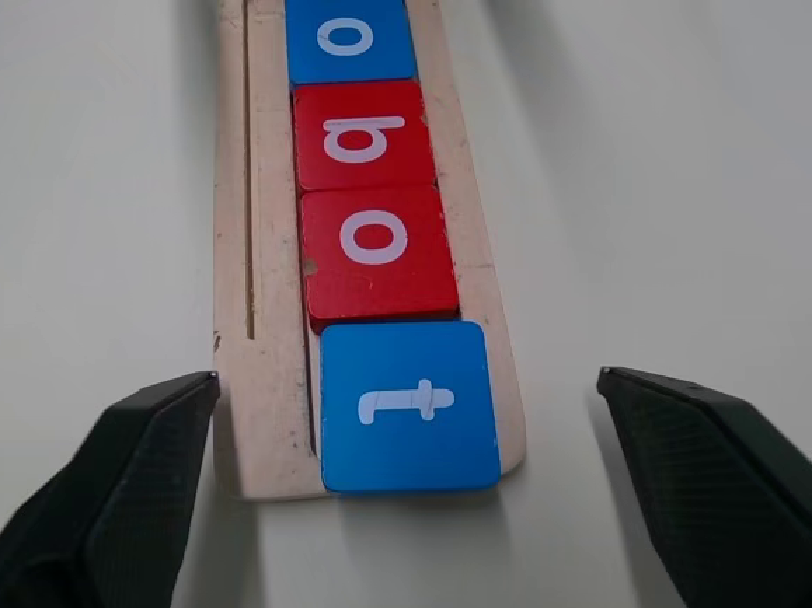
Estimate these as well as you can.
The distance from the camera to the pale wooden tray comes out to 118 mm.
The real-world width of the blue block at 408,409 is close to 32 mm.
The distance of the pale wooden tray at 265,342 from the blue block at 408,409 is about 34 mm.
